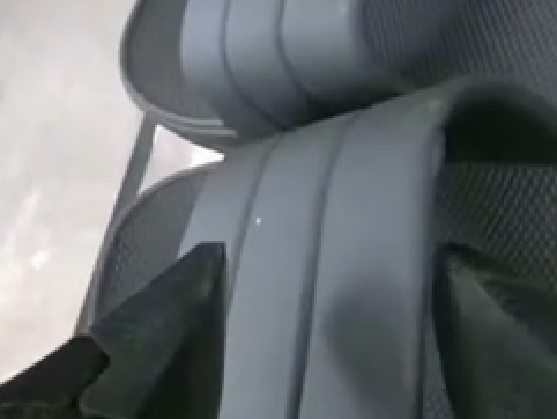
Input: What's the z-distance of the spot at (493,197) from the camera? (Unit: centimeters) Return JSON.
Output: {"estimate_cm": 13.5}
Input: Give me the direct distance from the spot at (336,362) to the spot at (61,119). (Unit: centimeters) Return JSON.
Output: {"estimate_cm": 212.1}
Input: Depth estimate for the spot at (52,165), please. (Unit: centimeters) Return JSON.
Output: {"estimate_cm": 206.8}
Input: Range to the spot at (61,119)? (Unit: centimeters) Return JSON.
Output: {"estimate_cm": 211.4}
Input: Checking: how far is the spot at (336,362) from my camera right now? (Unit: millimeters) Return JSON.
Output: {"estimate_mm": 107}
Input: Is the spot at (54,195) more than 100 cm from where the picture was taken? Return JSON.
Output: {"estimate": true}
